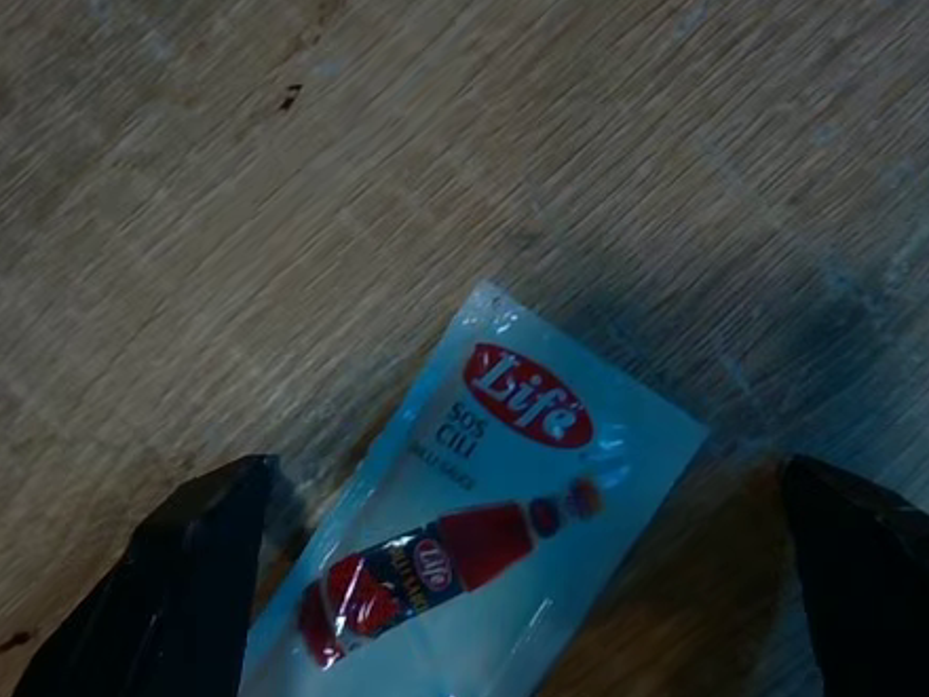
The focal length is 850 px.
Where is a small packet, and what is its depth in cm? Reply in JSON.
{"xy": [520, 467], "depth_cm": 10.8}
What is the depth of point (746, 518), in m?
0.110
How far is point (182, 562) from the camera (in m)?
0.080
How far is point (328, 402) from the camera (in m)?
0.108
